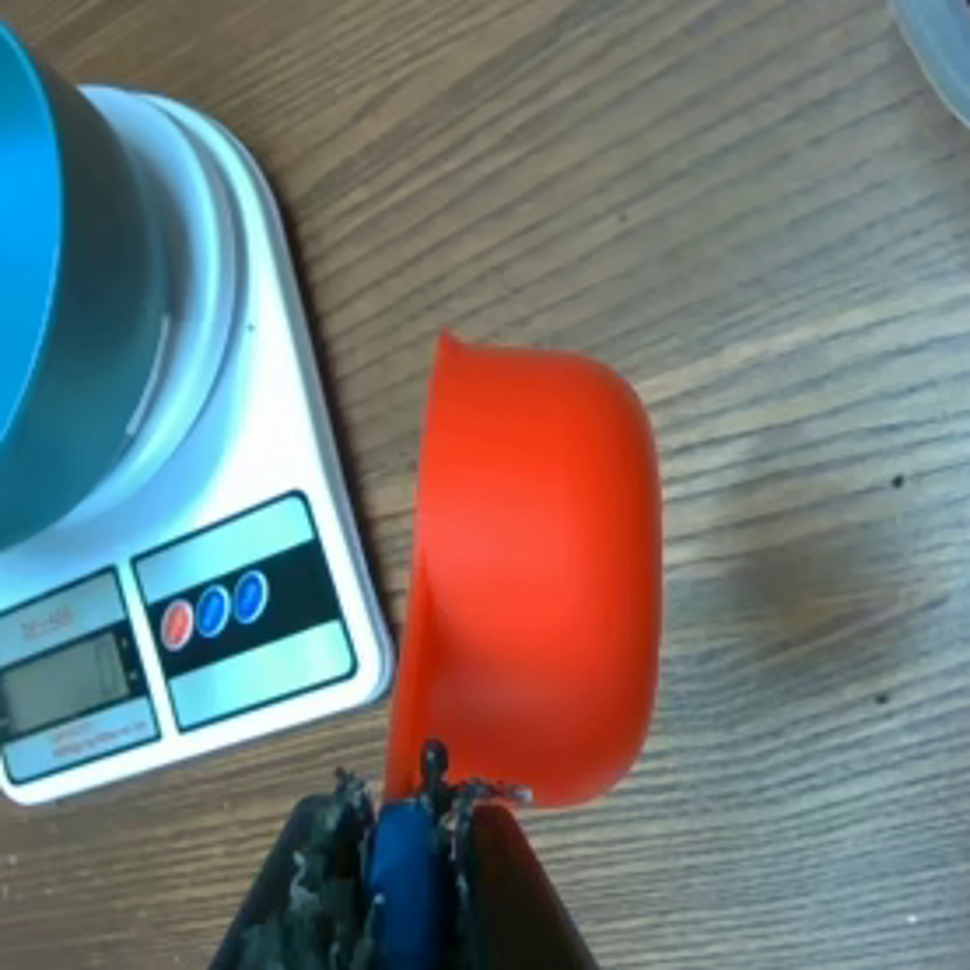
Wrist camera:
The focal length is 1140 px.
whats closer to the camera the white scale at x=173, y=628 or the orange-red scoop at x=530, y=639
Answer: orange-red scoop
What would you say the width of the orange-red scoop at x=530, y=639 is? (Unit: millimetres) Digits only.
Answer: 30
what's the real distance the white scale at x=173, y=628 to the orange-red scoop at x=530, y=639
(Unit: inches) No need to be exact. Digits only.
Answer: 9
